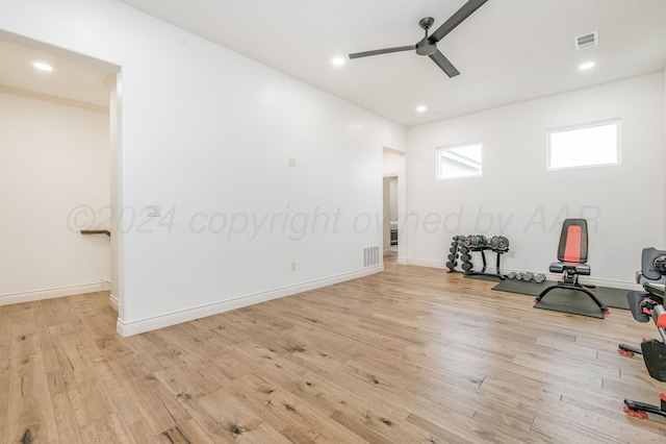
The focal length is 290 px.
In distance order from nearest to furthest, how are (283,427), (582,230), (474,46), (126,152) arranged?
(283,427) → (126,152) → (474,46) → (582,230)

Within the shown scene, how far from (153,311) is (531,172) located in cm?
600

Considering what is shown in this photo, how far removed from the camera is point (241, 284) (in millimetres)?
3641

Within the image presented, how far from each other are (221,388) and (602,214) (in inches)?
224

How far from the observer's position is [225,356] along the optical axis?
2.33 m

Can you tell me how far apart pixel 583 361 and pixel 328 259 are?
3.27 metres

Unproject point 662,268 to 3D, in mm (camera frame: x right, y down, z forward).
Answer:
(2245, 316, 1979)

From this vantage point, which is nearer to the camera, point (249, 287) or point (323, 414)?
point (323, 414)

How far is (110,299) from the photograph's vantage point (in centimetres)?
375

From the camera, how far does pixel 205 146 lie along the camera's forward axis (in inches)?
130

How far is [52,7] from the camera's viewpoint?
2.38 metres

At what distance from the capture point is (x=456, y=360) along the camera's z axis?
88.6 inches

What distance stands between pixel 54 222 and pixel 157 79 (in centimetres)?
291

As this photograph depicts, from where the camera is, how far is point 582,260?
12.8 feet

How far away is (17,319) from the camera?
10.5 feet

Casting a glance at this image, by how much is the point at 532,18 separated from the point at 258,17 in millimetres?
2787

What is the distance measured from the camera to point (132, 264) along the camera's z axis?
280 cm

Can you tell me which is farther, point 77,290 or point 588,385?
point 77,290

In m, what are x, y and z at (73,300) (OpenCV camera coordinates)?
(-3.54, 1.07, 3.96)

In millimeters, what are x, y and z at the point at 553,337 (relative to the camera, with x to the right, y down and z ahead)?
(2024, 1058, 2670)

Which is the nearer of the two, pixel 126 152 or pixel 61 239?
pixel 126 152

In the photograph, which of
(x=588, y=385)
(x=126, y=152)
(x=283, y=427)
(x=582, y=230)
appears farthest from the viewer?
(x=582, y=230)

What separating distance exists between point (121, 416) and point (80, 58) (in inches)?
115
